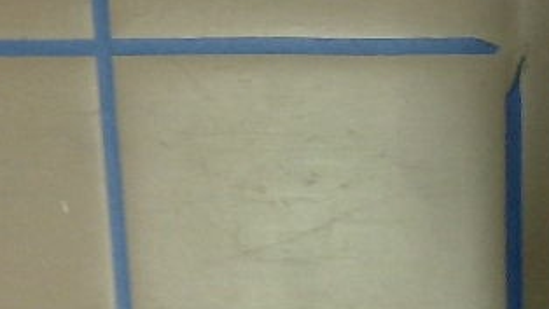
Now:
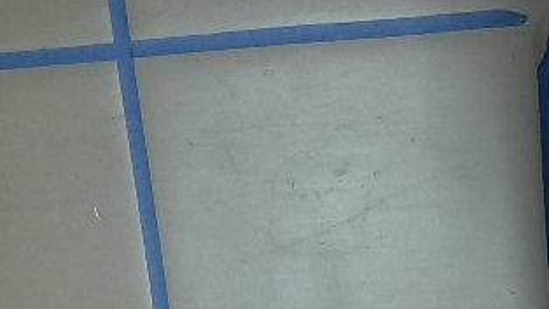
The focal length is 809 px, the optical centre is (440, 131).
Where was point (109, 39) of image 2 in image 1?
[89, 35]
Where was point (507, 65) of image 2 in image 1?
[478, 91]
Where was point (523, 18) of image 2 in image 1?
[495, 48]
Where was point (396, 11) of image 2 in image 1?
[374, 32]
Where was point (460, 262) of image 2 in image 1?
[419, 278]
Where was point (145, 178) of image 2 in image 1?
[117, 176]
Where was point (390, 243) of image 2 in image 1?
[353, 255]
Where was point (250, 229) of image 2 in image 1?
[217, 233]
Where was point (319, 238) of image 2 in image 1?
[283, 245]
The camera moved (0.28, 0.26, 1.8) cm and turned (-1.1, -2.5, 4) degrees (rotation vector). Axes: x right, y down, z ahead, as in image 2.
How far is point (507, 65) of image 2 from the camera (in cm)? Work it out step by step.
Match in image 1: (478, 91)
Lens distortion: small
With the camera's turn undone = (478, 91) rotated by (1.1, 2.5, -4) degrees = (510, 71)
Disparity in y = 71 − 65 = 6 px, too small to triangulate
Estimated depth ≈ 45.5 cm
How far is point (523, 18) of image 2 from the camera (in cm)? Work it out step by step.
Match in image 1: (495, 48)
Lens distortion: small
With the camera's turn undone = (495, 48) rotated by (1.1, 2.5, -4) degrees = (524, 27)
Disparity in y = 27 − 18 = 9 px, too small to triangulate
Estimated depth ≈ 45.0 cm
